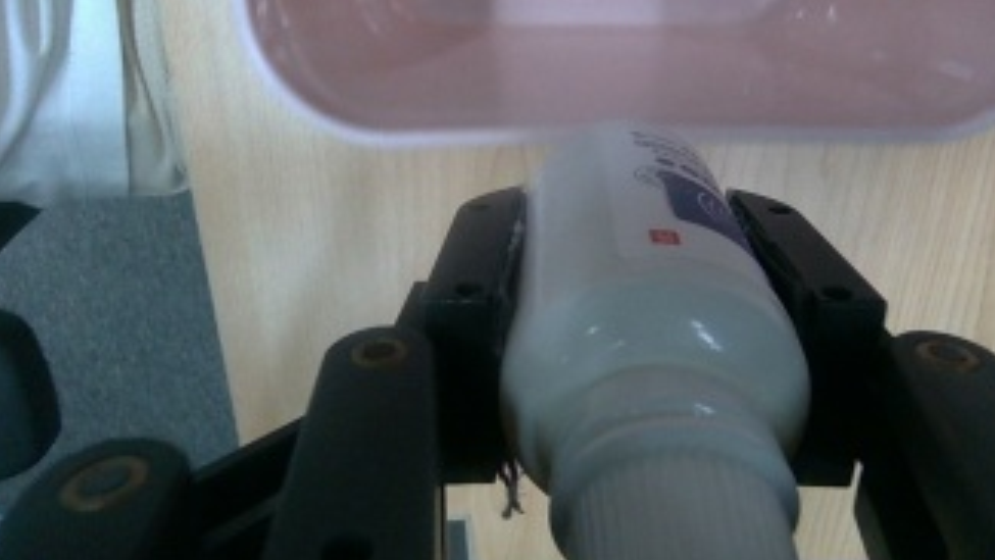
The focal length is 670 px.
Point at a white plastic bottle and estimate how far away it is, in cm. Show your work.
Pixel: (653, 362)
Edges: (506, 354), (800, 354)
Span in pixels = 800 - 506 = 294 px
Actual span ≈ 3.1 cm
Depth = focal length * actual span / span in pixels = 670 * 3.1 / 294 = 7.1 cm
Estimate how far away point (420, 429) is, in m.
0.060
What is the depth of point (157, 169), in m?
0.321
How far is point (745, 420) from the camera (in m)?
0.062
